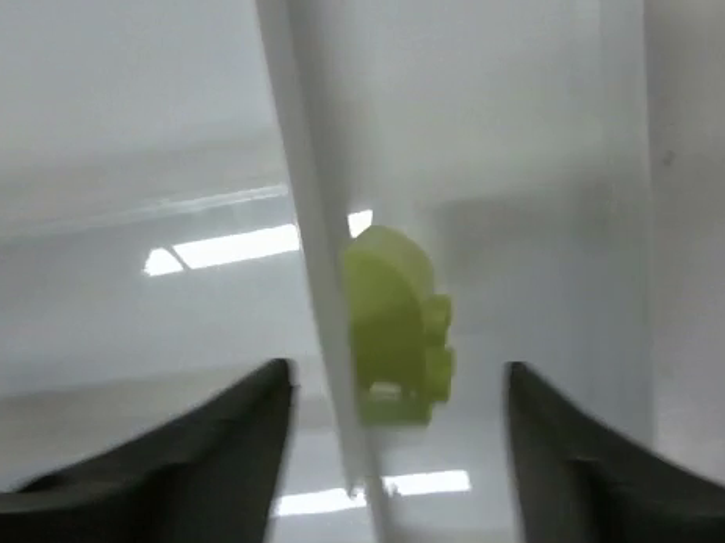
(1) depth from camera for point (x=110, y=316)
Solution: About 23.9 cm from the camera.
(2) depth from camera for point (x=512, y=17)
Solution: About 20.0 cm from the camera.
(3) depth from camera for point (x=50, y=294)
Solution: About 24.2 cm from the camera.
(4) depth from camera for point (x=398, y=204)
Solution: About 21.5 cm from the camera.
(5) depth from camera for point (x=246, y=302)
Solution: About 22.9 cm from the camera.
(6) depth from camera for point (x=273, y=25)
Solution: About 21.2 cm from the camera.
